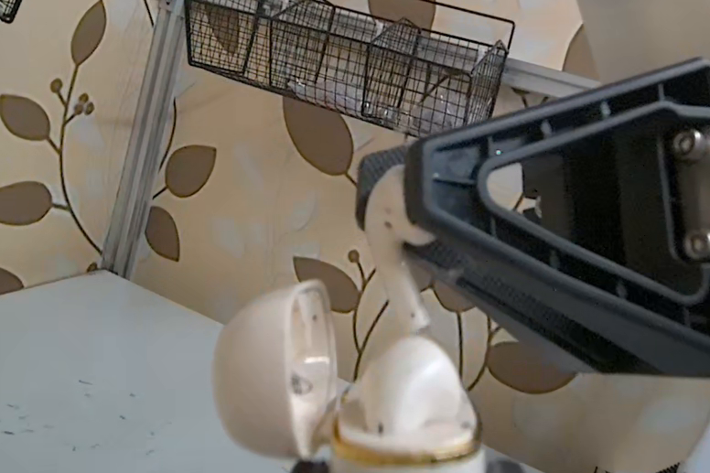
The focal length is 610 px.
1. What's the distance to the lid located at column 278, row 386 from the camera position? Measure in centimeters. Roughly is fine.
Around 9 centimeters
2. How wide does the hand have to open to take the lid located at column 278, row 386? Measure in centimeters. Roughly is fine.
Around 2 centimeters
